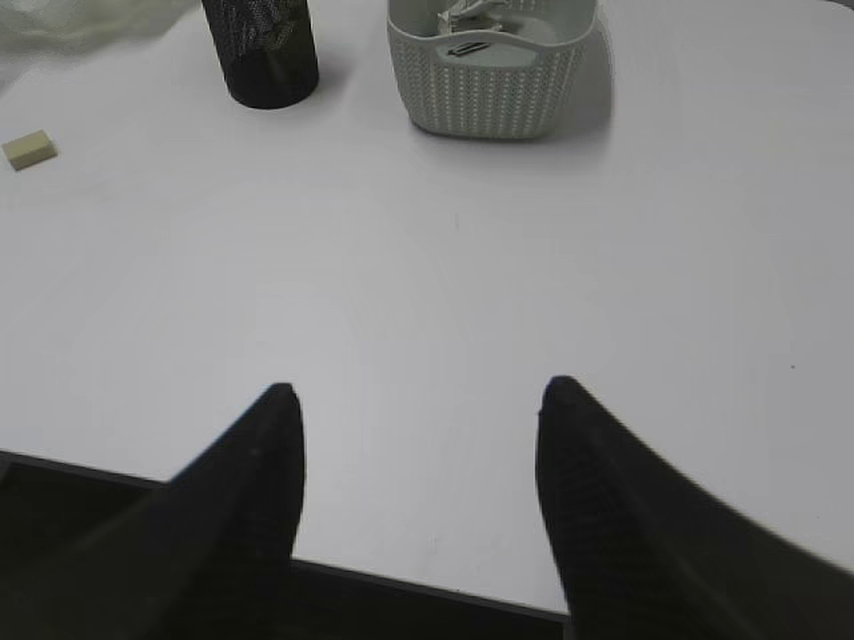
(1) Is the basket at pixel (505, 92) on the left or right of the gripper as seen in the photo?
Solution: Right for the basket at pixel (505, 92).
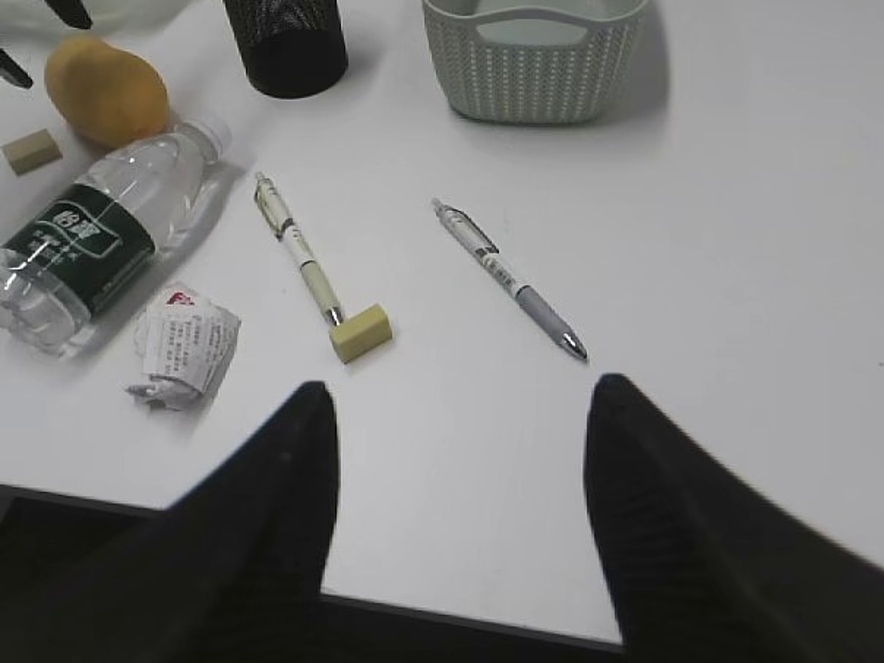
(2) Is the basket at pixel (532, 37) on the left or right of the gripper as seen in the photo?
Solution: Right for the basket.
